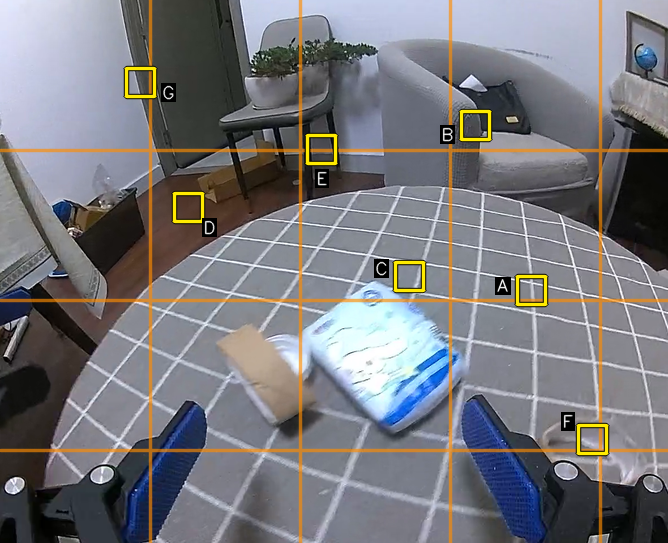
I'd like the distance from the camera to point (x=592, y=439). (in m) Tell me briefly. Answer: Maybe 0.123 m.
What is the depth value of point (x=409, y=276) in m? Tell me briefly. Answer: I'd estimate 0.236 m.
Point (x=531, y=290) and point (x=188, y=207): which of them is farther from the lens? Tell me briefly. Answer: Point (x=188, y=207) is further away.
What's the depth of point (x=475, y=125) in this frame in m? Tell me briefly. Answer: It's roughly 0.698 m from the lens.
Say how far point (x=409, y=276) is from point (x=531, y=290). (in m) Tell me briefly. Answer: It's about 0.088 m.
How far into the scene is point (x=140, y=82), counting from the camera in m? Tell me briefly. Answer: The depth is 1.760 m.
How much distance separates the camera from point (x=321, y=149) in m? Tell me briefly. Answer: Roughly 1.671 m from the viewpoint.
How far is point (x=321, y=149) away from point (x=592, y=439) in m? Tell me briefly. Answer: approx 1.706 m
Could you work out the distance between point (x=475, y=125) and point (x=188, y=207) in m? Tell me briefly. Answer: I'd say 1.424 m.
